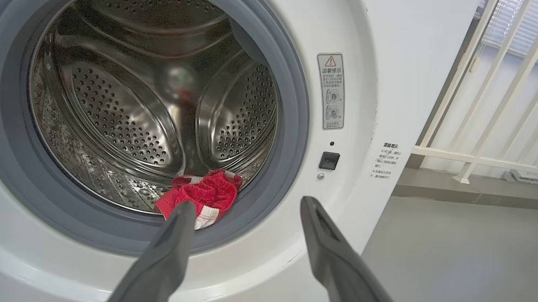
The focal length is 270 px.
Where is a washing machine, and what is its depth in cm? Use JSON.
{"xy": [112, 78], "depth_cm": 50.3}
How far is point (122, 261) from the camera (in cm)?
31.6
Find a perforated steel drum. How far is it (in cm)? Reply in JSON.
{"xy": [154, 97], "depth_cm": 54.1}
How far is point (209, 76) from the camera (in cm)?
51.2
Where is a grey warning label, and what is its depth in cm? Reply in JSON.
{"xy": [330, 60], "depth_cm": 25.3}
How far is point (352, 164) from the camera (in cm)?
30.5
